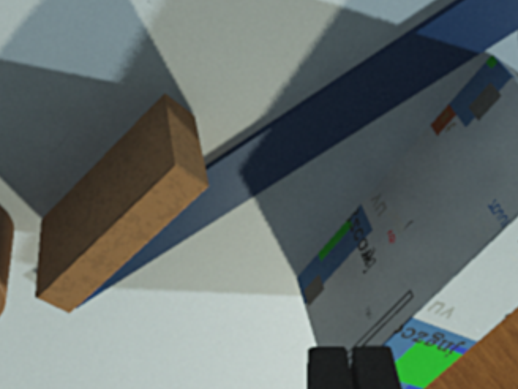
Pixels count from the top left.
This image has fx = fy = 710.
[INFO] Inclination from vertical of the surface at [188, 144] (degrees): 0
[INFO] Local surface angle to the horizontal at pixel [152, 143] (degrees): 90
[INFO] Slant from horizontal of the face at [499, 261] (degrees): 0
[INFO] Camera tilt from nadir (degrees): 40
